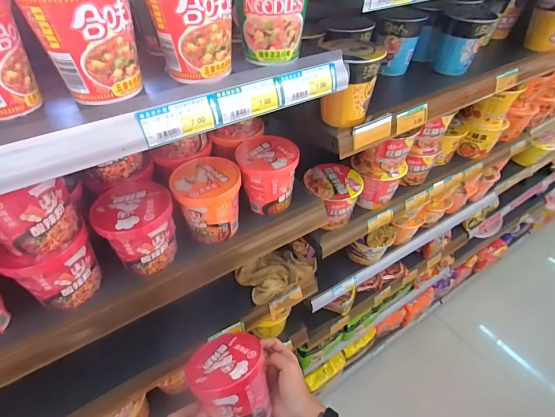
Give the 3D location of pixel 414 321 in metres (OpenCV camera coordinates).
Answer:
(0.676, 0.560, 1.642)

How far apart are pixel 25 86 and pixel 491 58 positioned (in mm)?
1180

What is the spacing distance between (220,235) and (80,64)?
0.325 metres

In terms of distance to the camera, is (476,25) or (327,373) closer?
(476,25)

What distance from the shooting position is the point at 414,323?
1.651 metres

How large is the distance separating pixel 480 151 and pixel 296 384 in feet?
2.839

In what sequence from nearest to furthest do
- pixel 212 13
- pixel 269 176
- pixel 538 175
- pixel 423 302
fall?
pixel 212 13
pixel 269 176
pixel 423 302
pixel 538 175

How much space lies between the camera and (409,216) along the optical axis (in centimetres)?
98.7

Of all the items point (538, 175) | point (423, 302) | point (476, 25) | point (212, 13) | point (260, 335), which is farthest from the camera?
point (538, 175)

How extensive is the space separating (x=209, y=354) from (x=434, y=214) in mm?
866

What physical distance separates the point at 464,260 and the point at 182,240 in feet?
5.410

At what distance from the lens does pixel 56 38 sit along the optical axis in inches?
12.45

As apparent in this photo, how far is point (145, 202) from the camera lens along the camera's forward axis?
499 millimetres

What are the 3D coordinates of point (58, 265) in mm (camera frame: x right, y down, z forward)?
(-289, 76, 437)

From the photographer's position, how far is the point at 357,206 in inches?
33.33

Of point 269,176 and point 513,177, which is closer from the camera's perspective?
point 269,176

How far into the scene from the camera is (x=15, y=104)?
0.345 m

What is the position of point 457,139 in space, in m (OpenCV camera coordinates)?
(0.497, -0.190, 0.920)

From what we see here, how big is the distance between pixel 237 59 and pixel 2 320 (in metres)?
0.495

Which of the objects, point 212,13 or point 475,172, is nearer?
point 212,13

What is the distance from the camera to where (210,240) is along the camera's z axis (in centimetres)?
57.7

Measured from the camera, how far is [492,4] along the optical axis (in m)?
0.861

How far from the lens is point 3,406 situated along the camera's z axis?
697 mm
